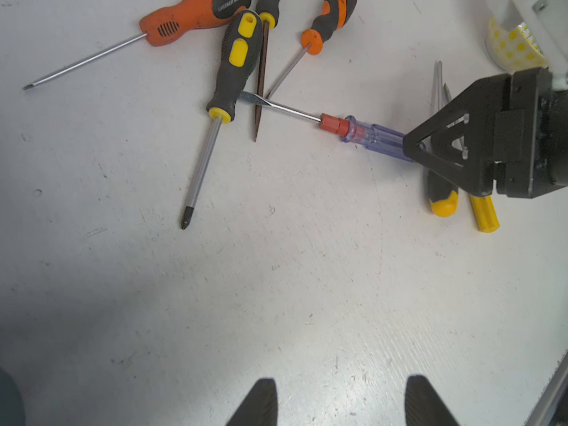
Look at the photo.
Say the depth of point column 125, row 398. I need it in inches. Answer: 6.6 in
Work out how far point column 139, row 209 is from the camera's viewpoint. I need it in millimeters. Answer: 195 mm
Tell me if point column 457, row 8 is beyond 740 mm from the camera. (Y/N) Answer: N
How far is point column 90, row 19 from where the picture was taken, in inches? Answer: 8.6 in
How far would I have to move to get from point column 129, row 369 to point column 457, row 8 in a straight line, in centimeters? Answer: 49.5 cm
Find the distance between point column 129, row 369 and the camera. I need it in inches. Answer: 6.8 in
